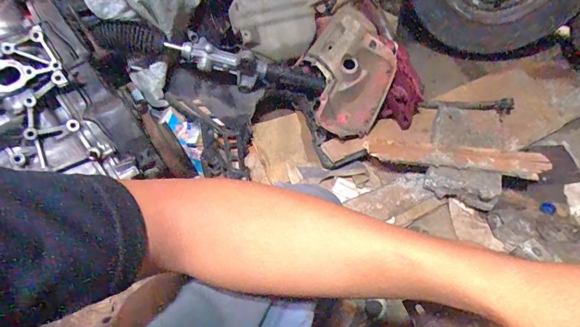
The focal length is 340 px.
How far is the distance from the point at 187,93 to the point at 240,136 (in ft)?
0.609

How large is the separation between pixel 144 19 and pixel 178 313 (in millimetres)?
666

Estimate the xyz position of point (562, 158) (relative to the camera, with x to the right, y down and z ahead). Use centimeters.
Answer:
(72.1, -1.5, 91.4)

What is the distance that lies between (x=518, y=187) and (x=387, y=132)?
0.354 m

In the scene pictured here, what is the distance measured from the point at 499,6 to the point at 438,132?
55.2cm

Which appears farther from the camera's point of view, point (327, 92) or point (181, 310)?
point (327, 92)

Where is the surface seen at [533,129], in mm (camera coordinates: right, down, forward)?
(686, -95, 972)

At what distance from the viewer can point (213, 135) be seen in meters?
0.932

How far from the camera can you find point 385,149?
2.771 ft

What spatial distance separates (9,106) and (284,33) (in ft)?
2.115

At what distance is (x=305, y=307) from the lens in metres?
0.320

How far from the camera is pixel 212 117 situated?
38.16 inches

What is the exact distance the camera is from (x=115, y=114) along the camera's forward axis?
2.135 feet

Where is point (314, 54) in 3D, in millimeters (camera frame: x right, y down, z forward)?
(67, -303, 954)

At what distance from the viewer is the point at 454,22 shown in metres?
1.174

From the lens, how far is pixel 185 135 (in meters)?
0.937

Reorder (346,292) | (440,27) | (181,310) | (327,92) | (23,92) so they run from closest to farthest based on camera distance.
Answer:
(346,292), (181,310), (23,92), (327,92), (440,27)

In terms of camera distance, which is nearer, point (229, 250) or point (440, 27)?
point (229, 250)

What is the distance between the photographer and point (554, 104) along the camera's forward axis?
102.3 centimetres

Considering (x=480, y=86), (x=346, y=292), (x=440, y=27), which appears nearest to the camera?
(x=346, y=292)

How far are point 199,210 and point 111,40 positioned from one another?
75.8cm

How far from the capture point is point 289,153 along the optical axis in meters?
0.937

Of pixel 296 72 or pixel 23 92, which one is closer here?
pixel 23 92
